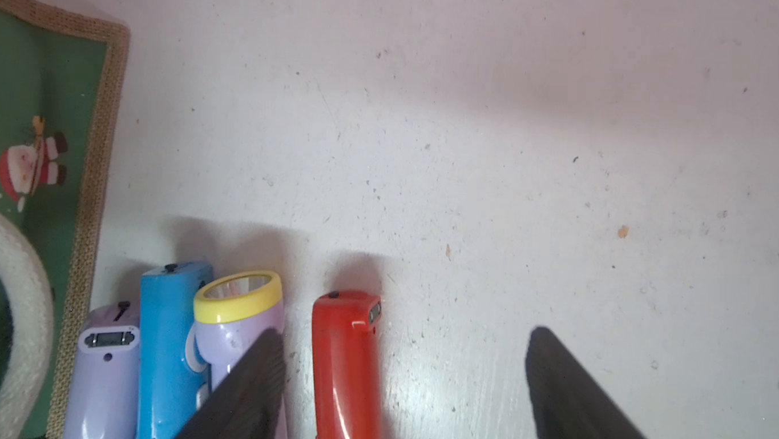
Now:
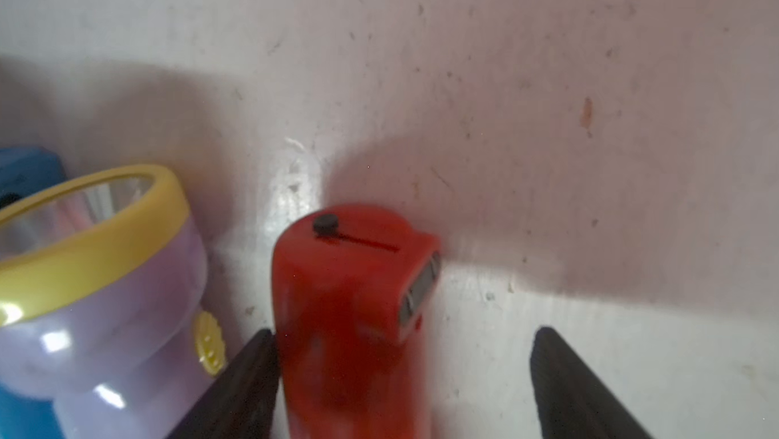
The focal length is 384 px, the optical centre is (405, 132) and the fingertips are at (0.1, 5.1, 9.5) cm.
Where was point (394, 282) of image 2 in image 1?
[365, 304]
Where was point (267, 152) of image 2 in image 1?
[315, 266]
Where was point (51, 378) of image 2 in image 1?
[219, 353]
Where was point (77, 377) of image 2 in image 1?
[229, 355]
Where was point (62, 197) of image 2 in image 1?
[231, 281]
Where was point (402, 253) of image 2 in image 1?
[368, 298]
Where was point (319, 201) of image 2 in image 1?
[334, 288]
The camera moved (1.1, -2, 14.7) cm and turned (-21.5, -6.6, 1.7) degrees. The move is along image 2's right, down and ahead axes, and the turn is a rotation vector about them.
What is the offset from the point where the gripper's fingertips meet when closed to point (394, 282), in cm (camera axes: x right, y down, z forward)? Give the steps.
Match in image 1: (365, 304)
Lens distortion: small, but non-square pixels can throw off triangulation
Estimated depth ≈ 8.0 cm
Right of the camera ≈ -0.2 cm
Down from the camera ≈ 2.9 cm
From the fingertips = (right, down, depth) - fingertips = (-0.2, 2.9, 8.0) - (0.1, 5.1, 9.5) = (-0.3, -2.2, -1.5) cm
Is that point where the fingertips would close? no
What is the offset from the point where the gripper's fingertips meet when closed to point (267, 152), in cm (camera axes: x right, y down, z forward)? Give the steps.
Match in image 1: (315, 266)
Lens distortion: small
Corrected for the turn = (315, 266) rotated by (21.5, 6.6, -1.7) degrees = (366, 117)
Parallax in x = 366 - 267 = 99 px
Pixels from centre = 366 - 405 = -39 px
Depth = (focal length × move right - pixels from centre × move ahead) / parallax = (384 × 1.1 - (-39) × 14.7) / 99 = (422.4 - (-573.3)) / 99 = 995.7 / 99 = 10.1 cm
Right of the camera = (x - centre x) × depth / focal length = (267 - 405) × 10.1 / 384 = -3.6 cm
Down from the camera = (y - centre y) × depth / focal length = (152 - 132) × 10.1 / 384 = 0.5 cm
From the fingertips = (right, down, depth) - fingertips = (-3.6, 0.5, 10.1) - (0.1, 5.1, 9.5) = (-3.7, -4.6, 0.6) cm
Is that point where the fingertips would close? no
